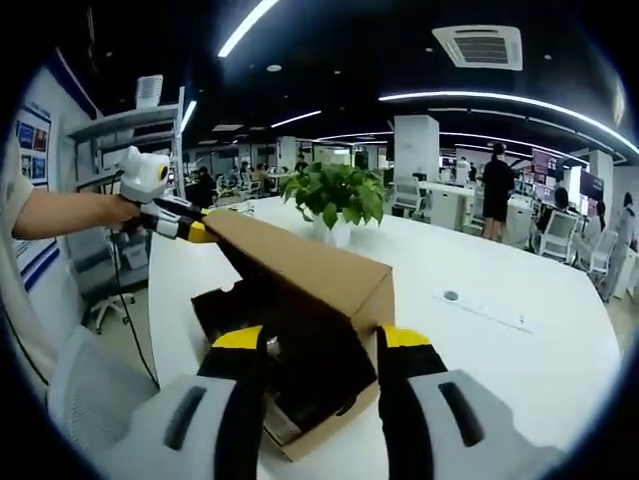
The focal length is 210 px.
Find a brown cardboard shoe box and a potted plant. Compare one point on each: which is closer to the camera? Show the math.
Brown cardboard shoe box: pixel (272, 295), depth: about 37.9 cm
Potted plant: pixel (342, 195), depth: about 66.1 cm
Comparison: 37.9 < 66.1
Answer: brown cardboard shoe box
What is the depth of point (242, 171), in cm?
580.0
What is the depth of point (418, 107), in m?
4.195
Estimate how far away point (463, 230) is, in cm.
268.5
